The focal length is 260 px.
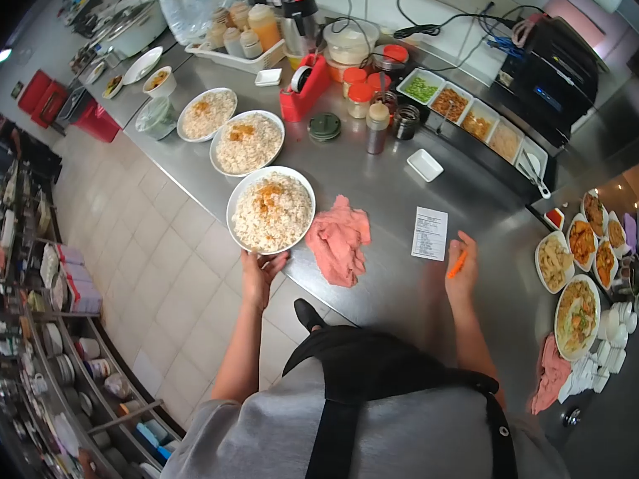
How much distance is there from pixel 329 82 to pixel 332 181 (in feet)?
1.126

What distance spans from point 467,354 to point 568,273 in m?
0.447

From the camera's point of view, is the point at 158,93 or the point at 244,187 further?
the point at 158,93

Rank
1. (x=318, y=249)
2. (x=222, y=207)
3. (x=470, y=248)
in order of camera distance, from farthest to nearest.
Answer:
(x=222, y=207), (x=318, y=249), (x=470, y=248)

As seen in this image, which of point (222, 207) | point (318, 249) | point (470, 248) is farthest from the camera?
point (222, 207)

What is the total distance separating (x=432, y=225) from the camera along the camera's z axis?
0.554 m

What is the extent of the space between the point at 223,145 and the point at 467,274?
2.062 ft

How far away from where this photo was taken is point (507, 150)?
50.8 centimetres

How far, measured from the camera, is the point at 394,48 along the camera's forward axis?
52.0 cm

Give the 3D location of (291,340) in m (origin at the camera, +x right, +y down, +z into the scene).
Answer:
(-0.155, 0.529, 1.273)

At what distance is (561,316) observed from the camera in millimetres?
424

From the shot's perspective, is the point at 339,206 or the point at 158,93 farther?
the point at 158,93

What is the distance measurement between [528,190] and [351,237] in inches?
21.09

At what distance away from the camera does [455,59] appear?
495 mm

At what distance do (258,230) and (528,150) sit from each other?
2.436 ft

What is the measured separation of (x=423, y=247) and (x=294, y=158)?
38.9 cm

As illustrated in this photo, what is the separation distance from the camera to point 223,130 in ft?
2.006

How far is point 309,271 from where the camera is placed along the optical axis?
57.2 centimetres

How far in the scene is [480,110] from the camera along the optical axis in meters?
0.561

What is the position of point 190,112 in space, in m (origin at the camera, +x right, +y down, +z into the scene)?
(-0.390, -0.374, 0.625)

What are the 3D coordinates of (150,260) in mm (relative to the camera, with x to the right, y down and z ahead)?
(-1165, 132, 1476)

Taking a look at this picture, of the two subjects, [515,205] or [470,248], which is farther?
[515,205]

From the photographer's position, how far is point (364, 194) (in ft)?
2.049
